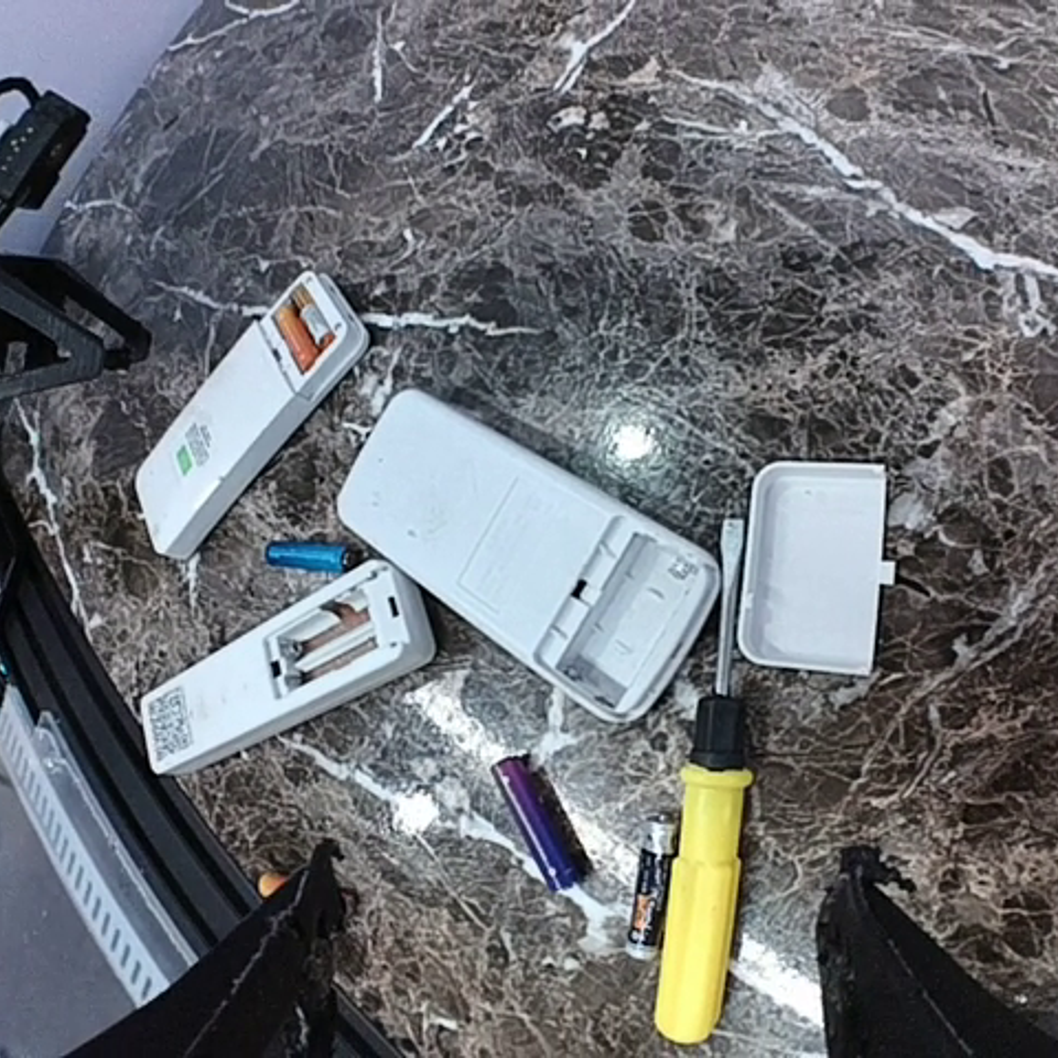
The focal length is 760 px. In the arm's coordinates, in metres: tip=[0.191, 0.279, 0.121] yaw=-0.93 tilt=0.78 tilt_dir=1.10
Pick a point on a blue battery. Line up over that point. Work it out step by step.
Blue battery: pixel (336, 560)
Going straight down, the gripper lands at: (739, 813)
Offset right in the image ≈ -0.142 m
Offset up in the image ≈ 0.080 m
Image right, in the arm's axes = (cos(yaw), sin(yaw)) = (cos(-0.93), sin(-0.93)) = (0.598, -0.802)
Image up, in the arm's axes = (-sin(yaw), cos(yaw)) = (0.802, 0.598)
Move = offset right × image right + offset up × image up = -0.142 × (0.598, -0.802) + 0.080 × (0.802, 0.598) = (-0.021, 0.162) m
Goal = tip + move = (0.191, 0.279) + (-0.021, 0.162) = (0.170, 0.441) m
Length of the move = √((-0.021)² + 0.162²) = 0.163 m
Lined up before moving (within 0.02 m)? 0.163 ≥ 0.02, so no
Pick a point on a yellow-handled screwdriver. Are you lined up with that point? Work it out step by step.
Yellow-handled screwdriver: pixel (717, 776)
Going straight down, the gripper lands at: (739, 813)
Offset right in the image ≈ -0.005 m
Offset up in the image ≈ 0.010 m
Image right, in the arm's axes = (cos(yaw), sin(yaw)) = (cos(-0.93), sin(-0.93)) = (0.598, -0.802)
Image up, in the arm's axes = (-sin(yaw), cos(yaw)) = (0.802, 0.598)
Move = offset right × image right + offset up × image up = -0.005 × (0.598, -0.802) + 0.010 × (0.802, 0.598) = (0.005, 0.010) m
Goal = tip + move = (0.191, 0.279) + (0.005, 0.010) = (0.196, 0.289) m
Length of the move = √(0.005² + 0.010²) = 0.011 m
Lined up (within 0.02 m)? 0.011 < 0.02, so yes
